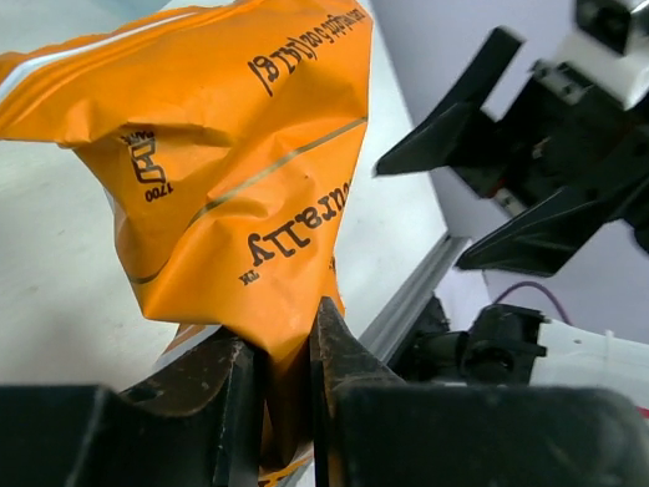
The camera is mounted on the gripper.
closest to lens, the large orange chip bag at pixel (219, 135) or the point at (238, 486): the point at (238, 486)
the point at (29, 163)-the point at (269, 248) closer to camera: the point at (269, 248)
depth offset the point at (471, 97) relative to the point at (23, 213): 5.4 centimetres
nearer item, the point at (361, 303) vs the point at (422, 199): the point at (361, 303)
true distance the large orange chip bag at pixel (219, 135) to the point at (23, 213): 22.3 centimetres
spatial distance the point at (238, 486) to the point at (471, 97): 30.4 centimetres
